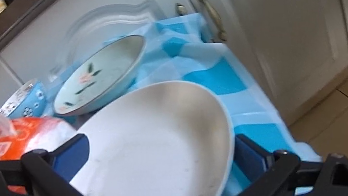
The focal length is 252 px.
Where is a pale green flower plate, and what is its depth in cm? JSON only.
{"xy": [98, 74], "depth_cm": 38.7}
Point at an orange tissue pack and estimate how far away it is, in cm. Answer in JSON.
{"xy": [27, 139], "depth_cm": 20.5}
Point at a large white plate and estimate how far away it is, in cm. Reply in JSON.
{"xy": [159, 145], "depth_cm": 17.9}
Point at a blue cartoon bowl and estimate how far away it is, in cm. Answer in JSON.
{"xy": [27, 101], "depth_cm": 34.4}
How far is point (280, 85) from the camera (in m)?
0.620
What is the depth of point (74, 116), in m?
0.320
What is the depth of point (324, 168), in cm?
7.1
